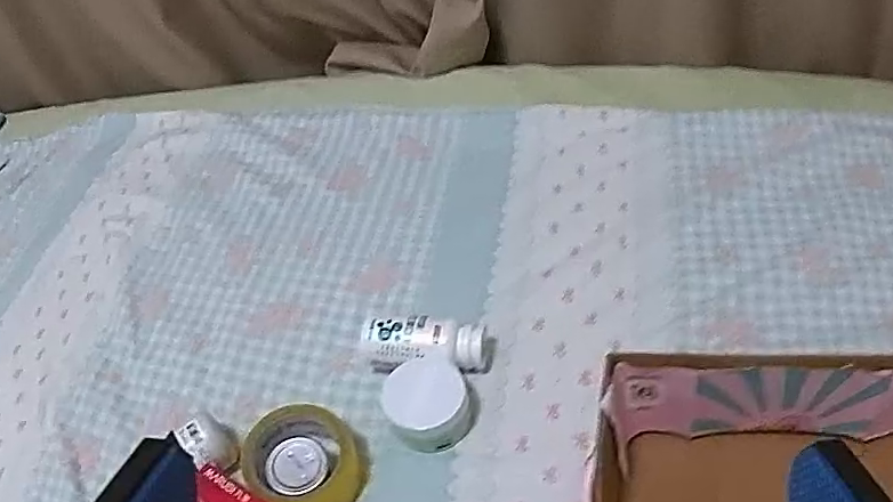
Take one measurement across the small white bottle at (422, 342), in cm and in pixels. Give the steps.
Actual span ≈ 10.7 cm
Endpoints: (361, 342), (485, 344)
Span in the image = sqrt((485 - 361)^2 + (344 - 342)^2) = 124 px
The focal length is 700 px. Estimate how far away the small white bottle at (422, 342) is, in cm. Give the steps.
Depth = focal length * actual span / span in the image = 700 * 10.7 / 124 = 60.4 cm
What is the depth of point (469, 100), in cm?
87.9
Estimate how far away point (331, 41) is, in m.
1.038
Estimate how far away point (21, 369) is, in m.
0.650
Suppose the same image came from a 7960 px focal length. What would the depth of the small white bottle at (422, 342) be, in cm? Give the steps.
Depth = focal length * actual span / span in the image = 7960 * 10.7 / 124 = 686.9 cm
